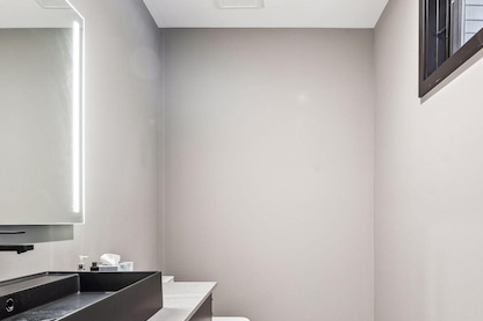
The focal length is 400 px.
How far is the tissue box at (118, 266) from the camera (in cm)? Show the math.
Opposite edges: (98, 267), (133, 265)
Real size ≈ 18.4 cm
Size in the image = √((133 - 98)² + (267 - 265)²) = 35 px
Distance = focal length × real size / size in the image = 400 × 18.4 / 35 = 210.3 cm
